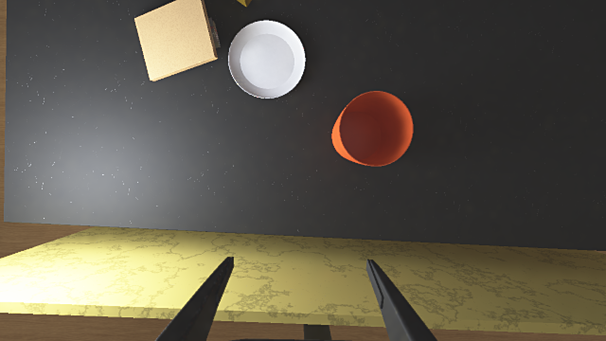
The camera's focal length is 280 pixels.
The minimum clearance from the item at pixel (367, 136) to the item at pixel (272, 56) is 5.0 in.
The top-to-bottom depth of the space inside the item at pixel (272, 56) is 0.5 in.
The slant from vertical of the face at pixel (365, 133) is 90°.
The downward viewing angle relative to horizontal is 87°.
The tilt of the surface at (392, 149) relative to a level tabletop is 87°.
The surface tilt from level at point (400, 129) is 87°.
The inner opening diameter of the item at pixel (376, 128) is 5.4 in.
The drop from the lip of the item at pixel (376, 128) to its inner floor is 6.3 in.
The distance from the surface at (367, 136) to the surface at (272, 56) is 11.8 in.
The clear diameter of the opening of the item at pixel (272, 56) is 7.0 in.
